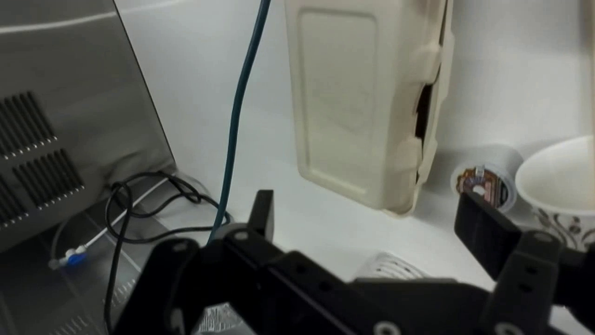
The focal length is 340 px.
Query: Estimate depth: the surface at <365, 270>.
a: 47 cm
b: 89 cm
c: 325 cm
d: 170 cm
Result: a: 47 cm
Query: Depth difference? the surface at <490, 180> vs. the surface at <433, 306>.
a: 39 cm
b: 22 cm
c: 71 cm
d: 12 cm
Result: b: 22 cm
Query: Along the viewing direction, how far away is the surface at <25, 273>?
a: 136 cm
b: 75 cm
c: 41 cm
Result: b: 75 cm
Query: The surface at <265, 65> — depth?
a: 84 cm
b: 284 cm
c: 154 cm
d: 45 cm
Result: d: 45 cm
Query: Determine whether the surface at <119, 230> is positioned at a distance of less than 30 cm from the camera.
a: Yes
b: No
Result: b: No
